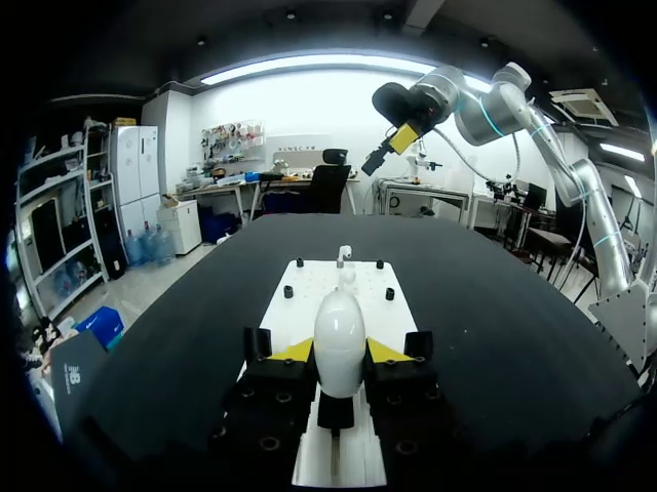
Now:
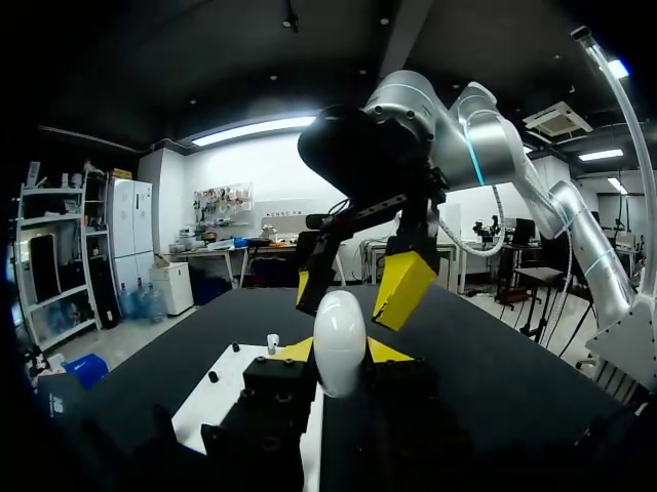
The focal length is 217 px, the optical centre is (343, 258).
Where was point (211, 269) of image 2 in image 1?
[221, 204]
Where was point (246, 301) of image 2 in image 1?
[285, 225]
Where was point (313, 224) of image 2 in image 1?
[331, 159]
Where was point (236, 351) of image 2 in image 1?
[300, 267]
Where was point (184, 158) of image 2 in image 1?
[191, 98]
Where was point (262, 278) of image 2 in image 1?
[273, 211]
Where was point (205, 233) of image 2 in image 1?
[214, 169]
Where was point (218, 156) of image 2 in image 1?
[227, 93]
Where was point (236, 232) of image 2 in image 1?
[246, 167]
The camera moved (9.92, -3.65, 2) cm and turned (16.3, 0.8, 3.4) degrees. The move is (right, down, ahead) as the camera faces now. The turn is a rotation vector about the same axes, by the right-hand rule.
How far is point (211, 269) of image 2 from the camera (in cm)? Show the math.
In image 1: (221, 204)
Lens distortion: too large to triangulate
Depth ≈ 283.2 cm
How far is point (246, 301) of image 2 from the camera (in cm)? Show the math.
In image 1: (285, 225)
Lens distortion: too large to triangulate
Depth ≈ 54.2 cm
